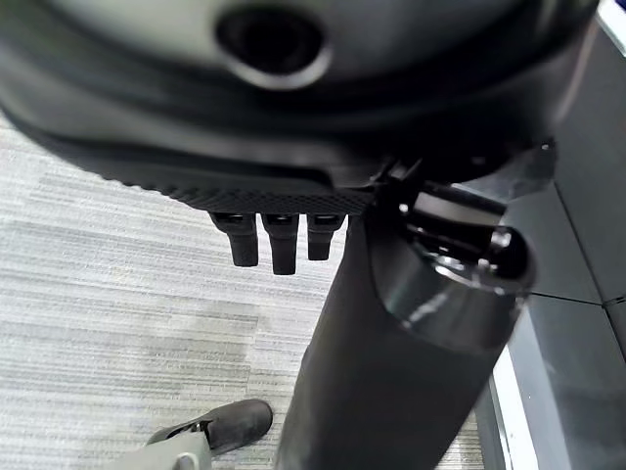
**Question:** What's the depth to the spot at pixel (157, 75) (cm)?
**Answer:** around 4.8 cm

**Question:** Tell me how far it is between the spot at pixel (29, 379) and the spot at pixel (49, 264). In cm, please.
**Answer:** around 19.4 cm

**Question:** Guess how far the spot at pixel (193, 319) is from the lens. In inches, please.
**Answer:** around 22.1 in

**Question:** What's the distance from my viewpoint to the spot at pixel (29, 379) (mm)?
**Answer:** around 465 mm

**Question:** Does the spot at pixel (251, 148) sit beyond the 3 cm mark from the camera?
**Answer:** yes

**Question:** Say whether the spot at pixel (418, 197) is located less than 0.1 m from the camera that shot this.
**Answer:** yes

